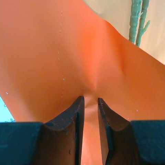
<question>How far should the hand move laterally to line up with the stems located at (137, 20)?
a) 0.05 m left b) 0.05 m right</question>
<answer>b) 0.05 m right</answer>
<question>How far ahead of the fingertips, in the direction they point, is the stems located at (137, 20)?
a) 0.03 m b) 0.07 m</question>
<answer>b) 0.07 m</answer>
